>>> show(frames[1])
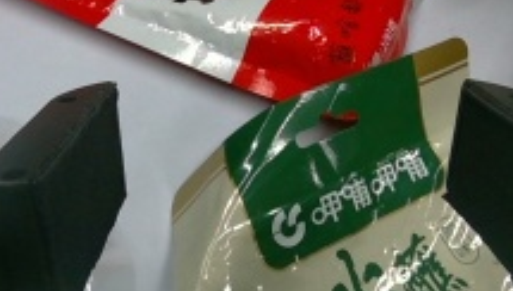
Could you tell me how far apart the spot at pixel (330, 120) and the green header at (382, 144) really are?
2.2 cm

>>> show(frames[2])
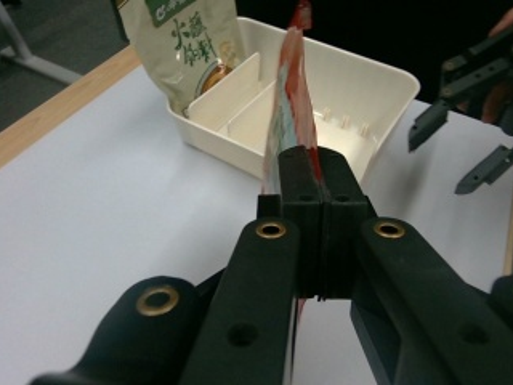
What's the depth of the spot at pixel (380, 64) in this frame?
34.3 cm

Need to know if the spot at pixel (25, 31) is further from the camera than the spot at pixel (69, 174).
Yes

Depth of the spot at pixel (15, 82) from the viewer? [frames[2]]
160.4 cm

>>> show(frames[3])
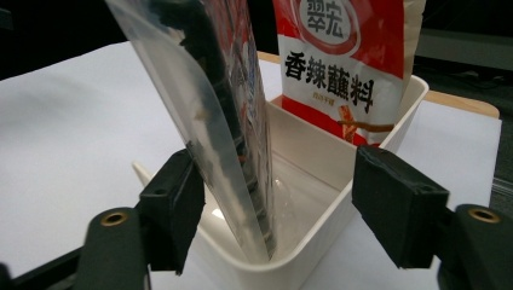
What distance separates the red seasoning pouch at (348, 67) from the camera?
20.4 cm

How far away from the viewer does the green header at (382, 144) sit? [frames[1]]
17.5 cm

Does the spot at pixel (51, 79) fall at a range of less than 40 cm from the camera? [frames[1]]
Yes

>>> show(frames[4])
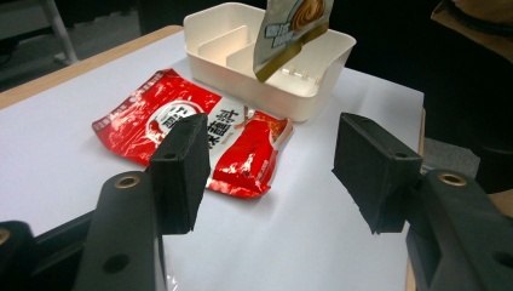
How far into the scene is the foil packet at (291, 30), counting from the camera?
23.1 cm

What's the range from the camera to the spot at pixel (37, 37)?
181.6 cm

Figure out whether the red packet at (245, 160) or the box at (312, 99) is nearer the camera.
The red packet

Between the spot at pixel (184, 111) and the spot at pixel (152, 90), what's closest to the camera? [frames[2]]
The spot at pixel (184, 111)

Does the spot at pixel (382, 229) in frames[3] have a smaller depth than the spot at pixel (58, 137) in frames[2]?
Yes

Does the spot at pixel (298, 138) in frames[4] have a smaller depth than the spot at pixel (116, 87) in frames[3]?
Yes

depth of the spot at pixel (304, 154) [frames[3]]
26.0 cm

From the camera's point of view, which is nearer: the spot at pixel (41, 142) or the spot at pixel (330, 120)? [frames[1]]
The spot at pixel (41, 142)

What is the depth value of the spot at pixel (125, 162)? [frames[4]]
29.8 cm

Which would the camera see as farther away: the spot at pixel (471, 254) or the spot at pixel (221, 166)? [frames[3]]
The spot at pixel (221, 166)

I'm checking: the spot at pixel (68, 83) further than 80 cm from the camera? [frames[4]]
No

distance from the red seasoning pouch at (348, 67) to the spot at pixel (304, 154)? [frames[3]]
9.3 cm

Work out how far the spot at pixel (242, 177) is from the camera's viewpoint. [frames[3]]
8.0 cm

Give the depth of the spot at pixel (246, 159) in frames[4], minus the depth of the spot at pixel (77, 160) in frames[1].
19.9 cm

